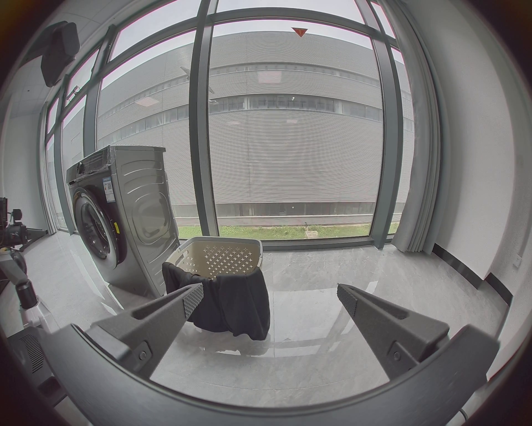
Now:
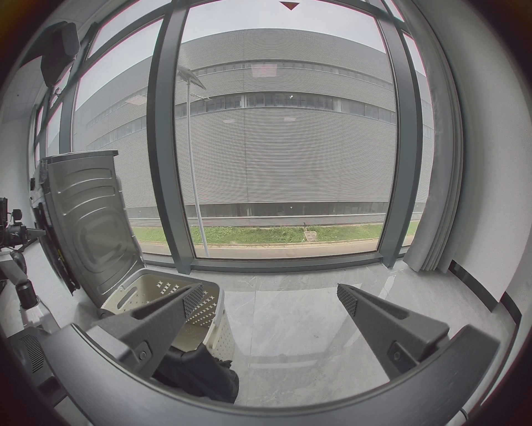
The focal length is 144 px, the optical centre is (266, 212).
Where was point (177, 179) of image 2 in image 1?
[210, 173]
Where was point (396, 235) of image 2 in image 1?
[383, 222]
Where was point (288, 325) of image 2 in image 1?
[300, 284]
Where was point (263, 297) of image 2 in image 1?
[278, 267]
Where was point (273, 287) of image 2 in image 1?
[285, 260]
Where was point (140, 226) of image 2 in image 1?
hidden
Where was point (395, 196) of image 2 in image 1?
[382, 190]
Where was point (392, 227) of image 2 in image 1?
[380, 215]
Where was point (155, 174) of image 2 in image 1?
[195, 169]
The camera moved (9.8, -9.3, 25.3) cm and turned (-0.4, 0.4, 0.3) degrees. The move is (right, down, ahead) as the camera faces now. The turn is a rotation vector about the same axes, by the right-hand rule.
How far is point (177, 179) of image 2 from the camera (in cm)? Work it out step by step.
Match in image 1: (210, 173)
Lens distortion: too large to triangulate
Depth by eye ≈ 77.4 cm
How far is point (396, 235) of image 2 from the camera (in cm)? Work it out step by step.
Match in image 1: (383, 222)
Lens distortion: too large to triangulate
Depth by eye ≈ 77.3 cm
